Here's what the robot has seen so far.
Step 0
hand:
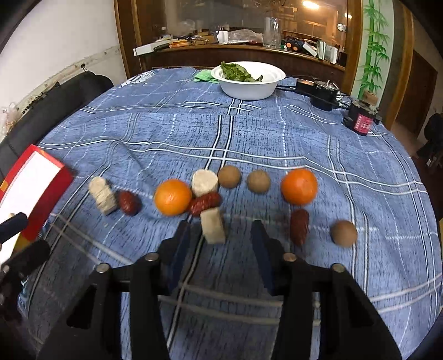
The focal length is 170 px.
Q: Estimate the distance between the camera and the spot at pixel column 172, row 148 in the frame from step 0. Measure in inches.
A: 7.9 inches
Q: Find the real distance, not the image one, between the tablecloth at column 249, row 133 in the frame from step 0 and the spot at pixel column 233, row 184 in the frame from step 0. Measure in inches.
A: 3.6 inches
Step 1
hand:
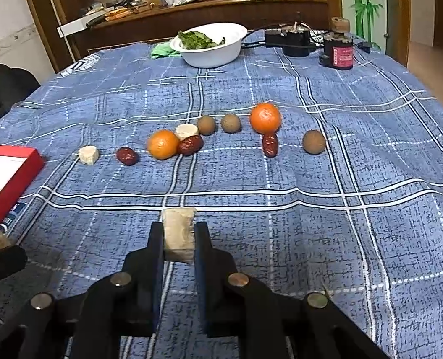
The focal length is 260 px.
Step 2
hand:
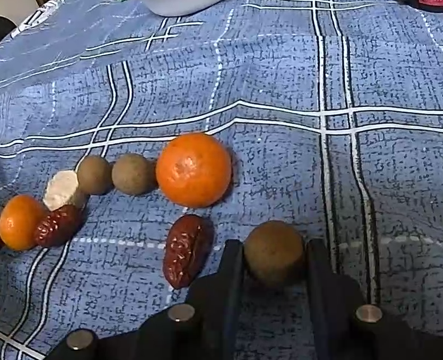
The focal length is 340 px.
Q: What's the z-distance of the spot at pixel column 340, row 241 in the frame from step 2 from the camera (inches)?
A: 4.7 inches
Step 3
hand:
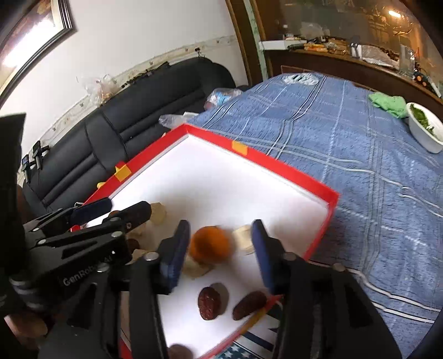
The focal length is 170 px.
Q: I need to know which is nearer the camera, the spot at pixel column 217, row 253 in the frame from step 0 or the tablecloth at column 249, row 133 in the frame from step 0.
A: the spot at pixel column 217, row 253 in the frame from step 0
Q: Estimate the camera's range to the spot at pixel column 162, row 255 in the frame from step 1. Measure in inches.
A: 3.7 inches
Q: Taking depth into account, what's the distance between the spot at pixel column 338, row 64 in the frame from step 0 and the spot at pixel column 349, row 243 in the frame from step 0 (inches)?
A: 26.3 inches
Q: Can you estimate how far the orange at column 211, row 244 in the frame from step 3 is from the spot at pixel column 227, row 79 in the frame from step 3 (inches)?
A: 47.2 inches
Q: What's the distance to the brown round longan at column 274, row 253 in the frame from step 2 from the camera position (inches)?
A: 4.2 inches
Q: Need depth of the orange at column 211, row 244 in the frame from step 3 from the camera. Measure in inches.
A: 5.0 inches
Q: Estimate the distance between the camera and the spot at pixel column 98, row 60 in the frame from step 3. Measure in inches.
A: 27.0 inches
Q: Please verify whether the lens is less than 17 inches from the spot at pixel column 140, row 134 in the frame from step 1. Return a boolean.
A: true
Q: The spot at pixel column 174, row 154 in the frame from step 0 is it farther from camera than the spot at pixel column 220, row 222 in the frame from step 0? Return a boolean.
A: true
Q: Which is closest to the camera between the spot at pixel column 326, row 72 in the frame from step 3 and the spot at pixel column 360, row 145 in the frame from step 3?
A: the spot at pixel column 360, row 145 in the frame from step 3
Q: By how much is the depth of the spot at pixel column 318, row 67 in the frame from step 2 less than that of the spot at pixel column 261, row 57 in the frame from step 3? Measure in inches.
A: 32.1 inches
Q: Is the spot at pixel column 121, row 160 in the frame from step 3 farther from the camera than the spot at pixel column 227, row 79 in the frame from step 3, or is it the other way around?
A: the spot at pixel column 227, row 79 in the frame from step 3
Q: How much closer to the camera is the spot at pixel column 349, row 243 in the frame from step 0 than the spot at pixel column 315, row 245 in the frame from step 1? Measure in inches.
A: 2.7 inches
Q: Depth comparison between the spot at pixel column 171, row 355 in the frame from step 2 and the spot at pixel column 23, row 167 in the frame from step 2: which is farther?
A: the spot at pixel column 23, row 167 in the frame from step 2
